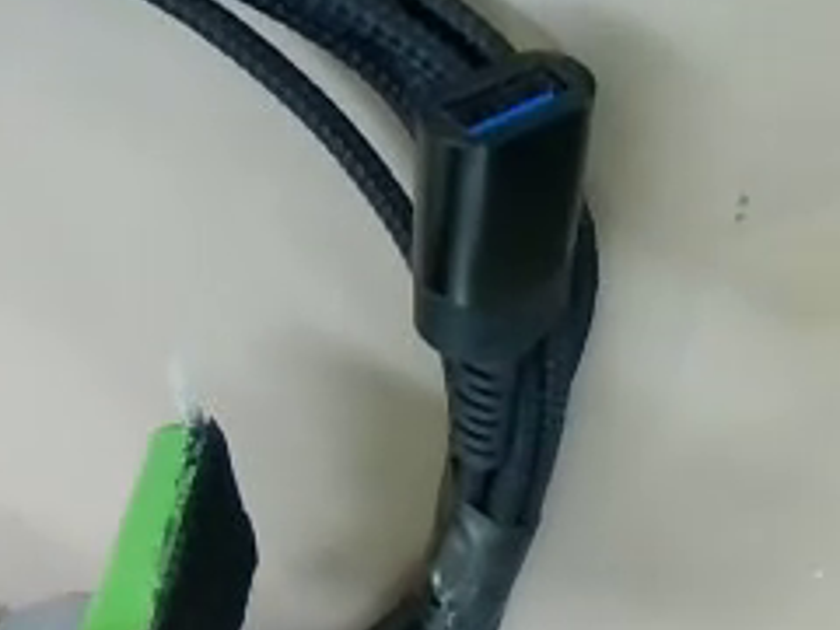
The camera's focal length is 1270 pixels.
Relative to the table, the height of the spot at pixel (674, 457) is 0 millimetres.
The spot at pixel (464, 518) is 16 millimetres above the table.
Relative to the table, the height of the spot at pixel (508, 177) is 29 millimetres.
